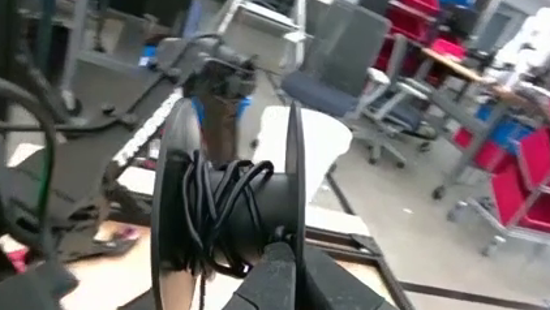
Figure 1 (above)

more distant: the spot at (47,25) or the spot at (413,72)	the spot at (413,72)
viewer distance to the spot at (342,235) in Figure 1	0.9 meters
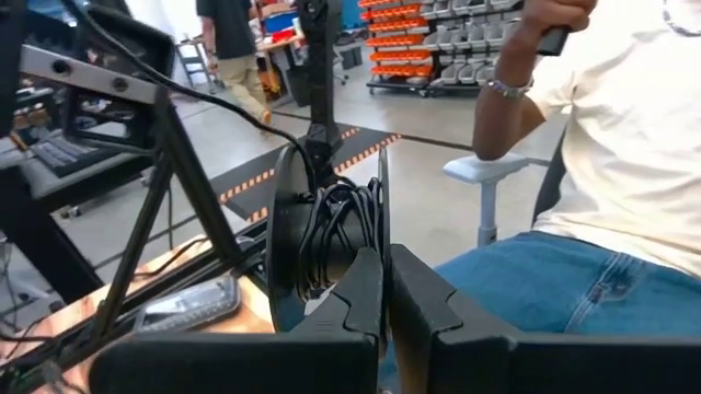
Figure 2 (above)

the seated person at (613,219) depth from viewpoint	0.6 meters
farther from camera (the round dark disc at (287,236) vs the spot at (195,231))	the spot at (195,231)
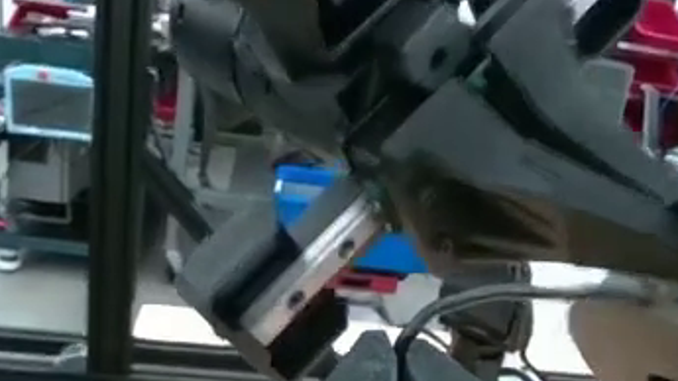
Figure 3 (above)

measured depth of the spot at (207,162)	3.1 meters
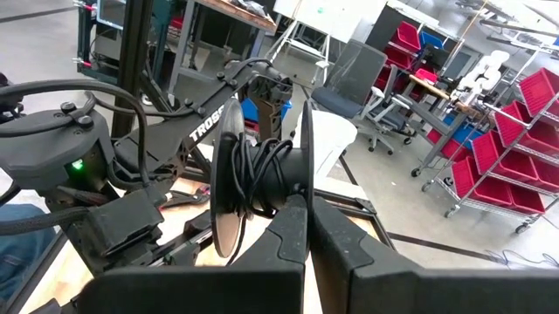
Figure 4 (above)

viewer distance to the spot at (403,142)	4.4 meters
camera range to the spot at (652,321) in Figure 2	0.5 meters
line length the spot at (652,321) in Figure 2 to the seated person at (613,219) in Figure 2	0.2 meters
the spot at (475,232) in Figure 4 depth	2.9 meters
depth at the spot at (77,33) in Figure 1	2.2 meters
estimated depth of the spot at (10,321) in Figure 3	2.0 meters
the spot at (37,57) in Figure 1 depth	2.3 meters
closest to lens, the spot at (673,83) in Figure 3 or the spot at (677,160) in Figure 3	the spot at (677,160) in Figure 3
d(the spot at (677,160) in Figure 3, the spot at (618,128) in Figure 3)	3.6 meters
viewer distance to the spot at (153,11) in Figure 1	3.2 meters
